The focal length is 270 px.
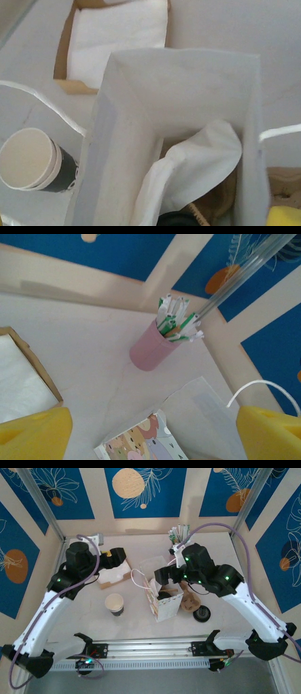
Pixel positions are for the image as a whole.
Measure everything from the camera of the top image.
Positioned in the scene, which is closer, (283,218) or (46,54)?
(283,218)

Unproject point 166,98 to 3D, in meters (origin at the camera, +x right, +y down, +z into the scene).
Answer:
(0.015, -0.014, 0.273)

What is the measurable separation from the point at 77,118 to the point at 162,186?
0.30 m

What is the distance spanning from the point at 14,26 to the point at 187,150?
24.23 inches

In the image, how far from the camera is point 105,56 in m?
0.53

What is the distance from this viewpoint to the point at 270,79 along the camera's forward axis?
18.35 inches

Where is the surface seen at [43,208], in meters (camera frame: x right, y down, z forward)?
(-0.187, 0.168, 0.448)

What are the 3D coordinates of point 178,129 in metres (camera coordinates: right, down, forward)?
(0.035, 0.022, 0.349)

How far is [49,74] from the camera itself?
0.57 meters

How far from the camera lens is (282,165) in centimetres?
40.6

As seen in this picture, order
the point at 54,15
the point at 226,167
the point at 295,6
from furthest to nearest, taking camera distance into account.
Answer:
1. the point at 54,15
2. the point at 295,6
3. the point at 226,167

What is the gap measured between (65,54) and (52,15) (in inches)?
7.39

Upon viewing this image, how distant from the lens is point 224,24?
53.1cm

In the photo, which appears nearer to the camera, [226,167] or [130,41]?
[226,167]

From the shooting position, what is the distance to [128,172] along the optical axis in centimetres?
27.6

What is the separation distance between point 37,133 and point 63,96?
0.611ft

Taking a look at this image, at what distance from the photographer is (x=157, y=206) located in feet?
0.82

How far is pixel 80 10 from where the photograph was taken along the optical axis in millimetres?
585

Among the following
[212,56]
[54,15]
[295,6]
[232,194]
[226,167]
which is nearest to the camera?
[212,56]

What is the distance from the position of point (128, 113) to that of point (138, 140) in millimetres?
50

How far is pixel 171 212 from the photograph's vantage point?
29.4 centimetres

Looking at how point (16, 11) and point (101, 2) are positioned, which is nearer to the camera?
point (101, 2)
